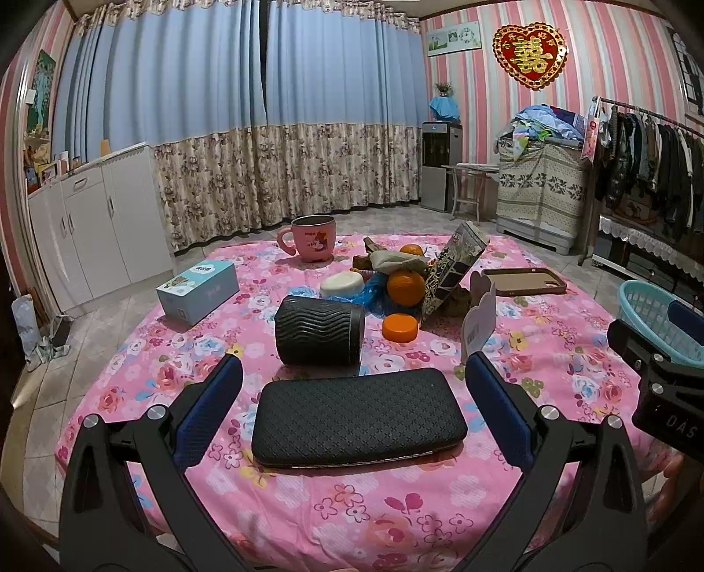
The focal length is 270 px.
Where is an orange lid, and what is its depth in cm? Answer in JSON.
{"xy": [400, 328], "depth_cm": 28.3}
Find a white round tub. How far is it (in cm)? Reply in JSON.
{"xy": [342, 284], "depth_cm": 35.5}
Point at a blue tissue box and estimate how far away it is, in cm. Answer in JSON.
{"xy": [198, 290], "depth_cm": 31.4}
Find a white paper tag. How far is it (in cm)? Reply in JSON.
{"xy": [477, 323], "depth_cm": 24.1}
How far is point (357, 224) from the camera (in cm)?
242.8
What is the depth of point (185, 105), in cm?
154.1
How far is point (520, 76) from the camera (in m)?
1.704
